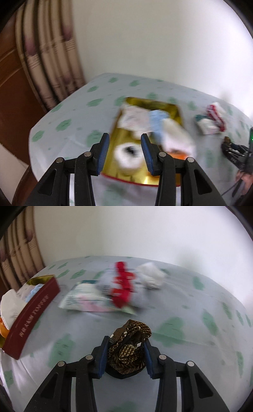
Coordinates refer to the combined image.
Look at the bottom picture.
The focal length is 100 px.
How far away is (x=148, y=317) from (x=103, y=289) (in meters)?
0.087

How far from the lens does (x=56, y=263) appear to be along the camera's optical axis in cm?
43.7

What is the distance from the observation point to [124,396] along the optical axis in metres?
0.085

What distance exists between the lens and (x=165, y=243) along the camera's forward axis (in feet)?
0.841

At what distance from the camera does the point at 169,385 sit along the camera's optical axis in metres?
0.044

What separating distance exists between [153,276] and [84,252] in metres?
0.416

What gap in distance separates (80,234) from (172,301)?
1.650 ft

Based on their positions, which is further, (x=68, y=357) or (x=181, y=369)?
(x=68, y=357)

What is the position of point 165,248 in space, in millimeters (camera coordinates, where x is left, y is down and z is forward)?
(-142, -232, 271)

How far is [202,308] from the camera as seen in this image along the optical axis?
172 mm

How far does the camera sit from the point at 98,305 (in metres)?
0.156

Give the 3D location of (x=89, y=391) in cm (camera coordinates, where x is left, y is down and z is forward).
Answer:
(2.2, 4.6, 4.1)

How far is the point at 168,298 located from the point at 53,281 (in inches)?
11.17

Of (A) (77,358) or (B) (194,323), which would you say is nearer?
(A) (77,358)

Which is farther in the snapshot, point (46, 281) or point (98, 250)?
point (98, 250)

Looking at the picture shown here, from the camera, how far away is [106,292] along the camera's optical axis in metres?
0.143

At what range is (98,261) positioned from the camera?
33.8 cm
